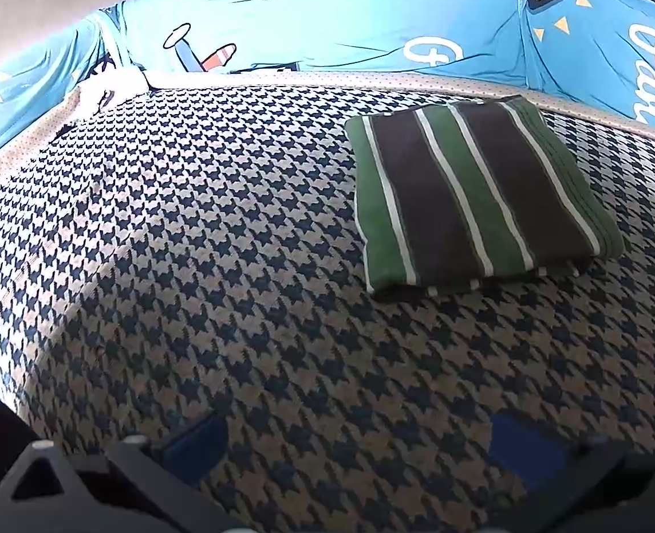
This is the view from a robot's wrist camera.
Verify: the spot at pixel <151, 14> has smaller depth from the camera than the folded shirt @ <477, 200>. no
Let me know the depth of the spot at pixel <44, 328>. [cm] 27.6 centimetres
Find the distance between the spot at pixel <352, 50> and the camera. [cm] 51.8 centimetres
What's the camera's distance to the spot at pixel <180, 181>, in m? 0.399 metres
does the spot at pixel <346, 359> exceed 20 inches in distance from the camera no
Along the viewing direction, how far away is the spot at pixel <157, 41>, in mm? 618 millimetres
